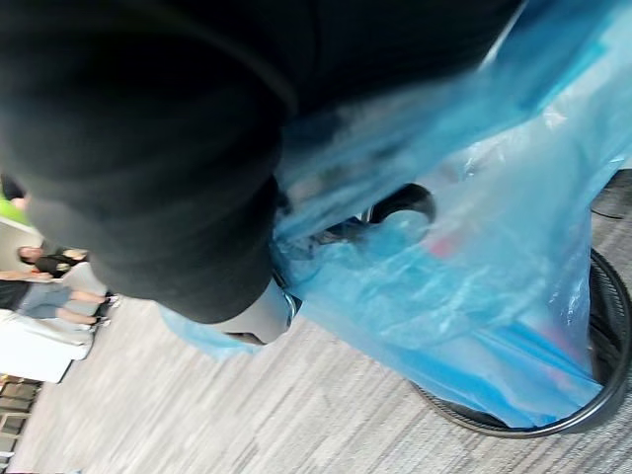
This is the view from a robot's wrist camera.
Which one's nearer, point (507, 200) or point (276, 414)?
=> point (507, 200)
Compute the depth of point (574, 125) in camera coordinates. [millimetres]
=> 97 mm
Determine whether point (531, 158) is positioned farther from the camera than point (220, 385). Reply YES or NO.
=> NO
